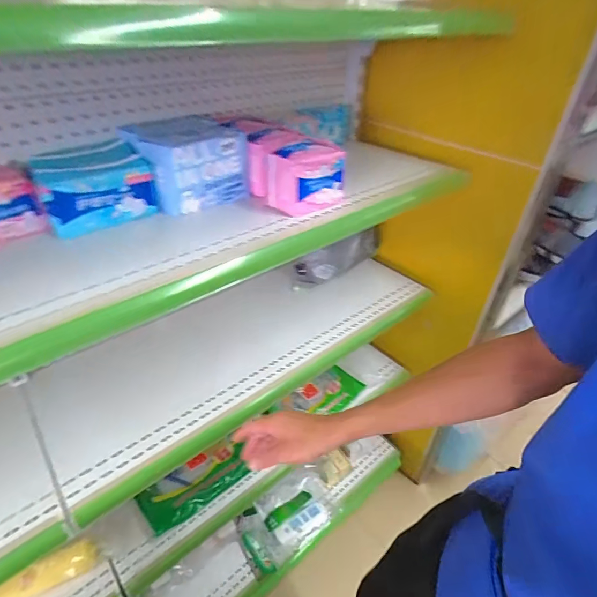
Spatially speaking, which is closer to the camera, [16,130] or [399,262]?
[16,130]

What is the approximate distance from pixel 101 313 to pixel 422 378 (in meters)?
0.394

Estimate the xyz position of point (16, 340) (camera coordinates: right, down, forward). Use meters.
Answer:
(-0.294, 0.043, 0.404)

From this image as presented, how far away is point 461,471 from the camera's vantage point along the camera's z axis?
1352 mm

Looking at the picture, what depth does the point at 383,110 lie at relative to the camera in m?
0.904

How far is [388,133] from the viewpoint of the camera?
0.957 meters

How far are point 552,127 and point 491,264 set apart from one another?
606 mm

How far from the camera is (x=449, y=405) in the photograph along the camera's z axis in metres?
0.473

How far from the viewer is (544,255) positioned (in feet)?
4.181

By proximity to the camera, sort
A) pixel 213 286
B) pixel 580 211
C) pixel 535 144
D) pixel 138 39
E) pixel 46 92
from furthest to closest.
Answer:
pixel 580 211, pixel 535 144, pixel 46 92, pixel 213 286, pixel 138 39

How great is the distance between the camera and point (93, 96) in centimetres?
60.8

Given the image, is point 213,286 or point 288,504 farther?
point 288,504

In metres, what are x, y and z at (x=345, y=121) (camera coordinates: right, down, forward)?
(0.108, -0.403, 0.885)

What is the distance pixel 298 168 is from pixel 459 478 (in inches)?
49.44

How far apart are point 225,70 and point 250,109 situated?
0.150 meters

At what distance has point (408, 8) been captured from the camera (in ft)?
1.568

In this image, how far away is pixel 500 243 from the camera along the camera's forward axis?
3.982 ft

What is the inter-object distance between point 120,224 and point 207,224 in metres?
0.131

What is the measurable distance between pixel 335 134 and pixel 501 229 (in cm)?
62.7

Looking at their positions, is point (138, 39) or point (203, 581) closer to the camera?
point (138, 39)

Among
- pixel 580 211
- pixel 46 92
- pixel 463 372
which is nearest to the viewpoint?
pixel 463 372

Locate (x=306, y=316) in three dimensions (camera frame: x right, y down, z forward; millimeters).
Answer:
(21, 50, 1041)

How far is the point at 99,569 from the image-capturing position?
770 millimetres
